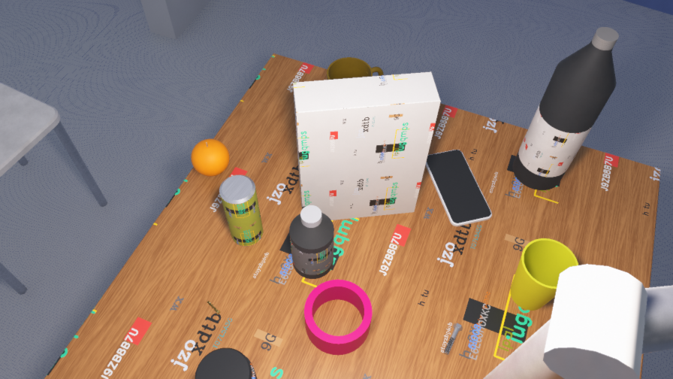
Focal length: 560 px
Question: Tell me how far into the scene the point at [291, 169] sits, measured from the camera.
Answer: Depth: 101.0 cm.

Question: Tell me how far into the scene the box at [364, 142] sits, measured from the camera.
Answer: Depth: 78.8 cm.

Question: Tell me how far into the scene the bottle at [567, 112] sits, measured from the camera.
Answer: Depth: 83.5 cm.

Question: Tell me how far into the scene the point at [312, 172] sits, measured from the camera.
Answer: Depth: 83.1 cm.

